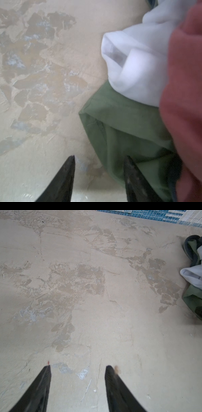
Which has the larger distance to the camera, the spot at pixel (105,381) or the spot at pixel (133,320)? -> spot at pixel (133,320)
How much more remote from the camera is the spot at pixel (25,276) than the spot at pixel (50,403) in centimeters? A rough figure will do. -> 5
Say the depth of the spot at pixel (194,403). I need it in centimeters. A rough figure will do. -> 28
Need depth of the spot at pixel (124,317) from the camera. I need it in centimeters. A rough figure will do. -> 29
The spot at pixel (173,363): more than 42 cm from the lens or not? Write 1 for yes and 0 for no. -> 0
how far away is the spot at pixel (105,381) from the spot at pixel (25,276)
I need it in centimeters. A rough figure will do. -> 26
